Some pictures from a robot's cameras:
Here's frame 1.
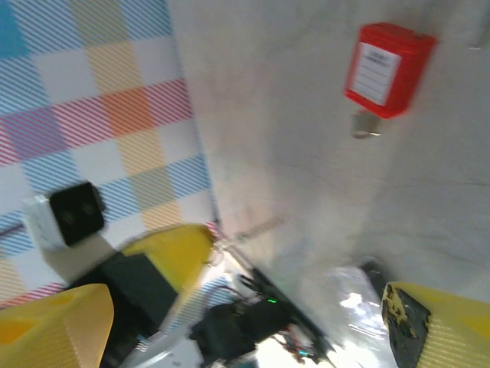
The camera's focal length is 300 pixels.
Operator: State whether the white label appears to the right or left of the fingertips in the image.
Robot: Right.
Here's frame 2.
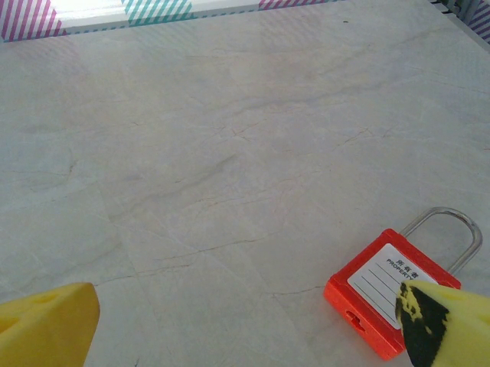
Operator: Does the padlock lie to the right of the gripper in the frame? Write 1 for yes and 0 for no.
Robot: 1
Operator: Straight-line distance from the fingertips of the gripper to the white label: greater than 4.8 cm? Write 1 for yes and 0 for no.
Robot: 1
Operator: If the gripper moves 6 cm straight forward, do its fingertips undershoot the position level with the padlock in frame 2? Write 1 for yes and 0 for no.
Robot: 0
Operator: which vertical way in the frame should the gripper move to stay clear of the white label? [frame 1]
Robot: Down.
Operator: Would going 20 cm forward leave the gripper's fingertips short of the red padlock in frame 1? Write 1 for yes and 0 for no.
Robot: 0
